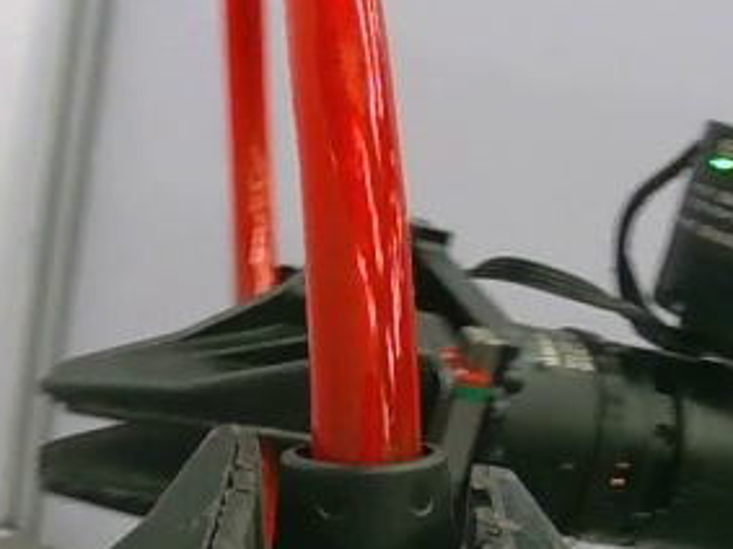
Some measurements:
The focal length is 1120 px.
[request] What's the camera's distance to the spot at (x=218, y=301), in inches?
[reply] Its depth is about 37.9in.
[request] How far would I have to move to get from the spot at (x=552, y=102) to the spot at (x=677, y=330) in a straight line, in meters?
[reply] It's about 0.546m.
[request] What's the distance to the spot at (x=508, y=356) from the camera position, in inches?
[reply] Depth: 10.1in.
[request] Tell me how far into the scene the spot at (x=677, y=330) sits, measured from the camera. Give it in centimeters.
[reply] The depth is 30.8cm.
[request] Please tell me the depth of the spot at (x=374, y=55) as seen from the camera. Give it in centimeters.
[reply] 12.3cm or so.
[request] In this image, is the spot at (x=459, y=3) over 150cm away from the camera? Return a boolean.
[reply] false
